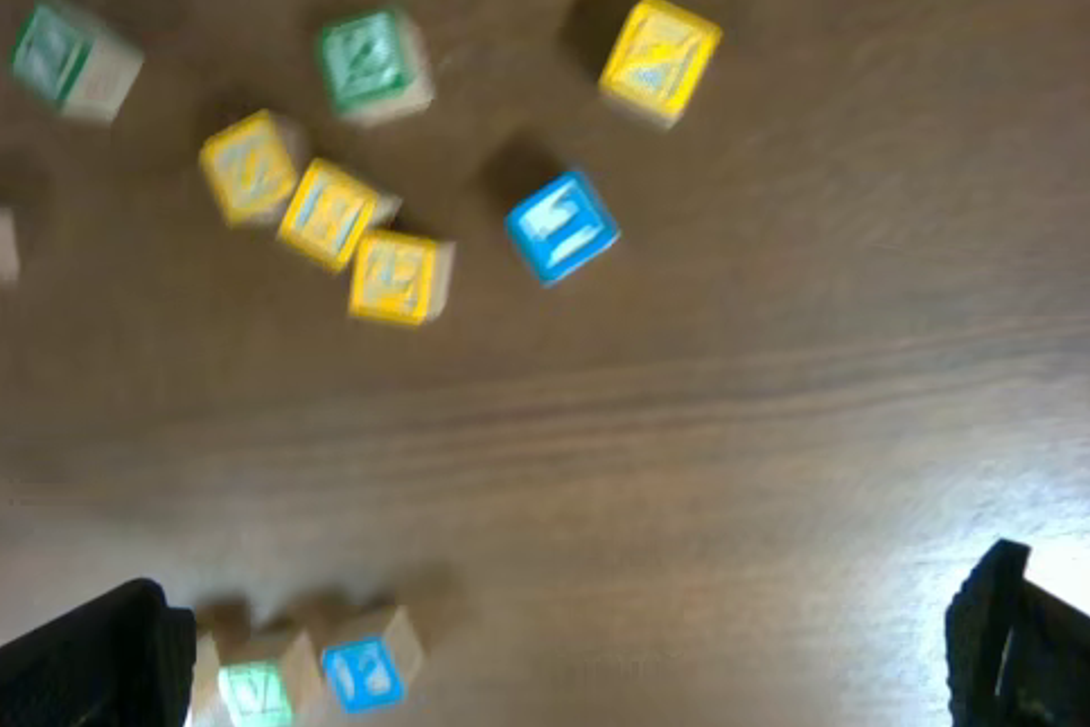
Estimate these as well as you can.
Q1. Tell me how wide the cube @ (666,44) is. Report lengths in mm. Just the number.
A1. 31

